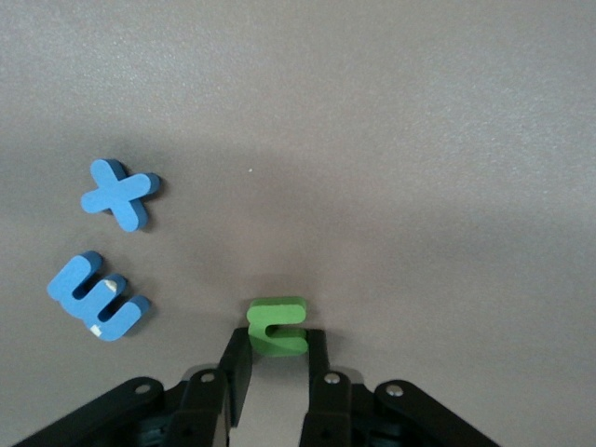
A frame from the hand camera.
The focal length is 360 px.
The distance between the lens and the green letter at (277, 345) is 15 centimetres.
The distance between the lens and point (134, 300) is 15 centimetres.
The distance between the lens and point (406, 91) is 14 centimetres.
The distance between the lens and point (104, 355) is 16 centimetres.
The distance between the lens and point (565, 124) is 14 centimetres.
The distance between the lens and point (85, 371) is 16 centimetres.
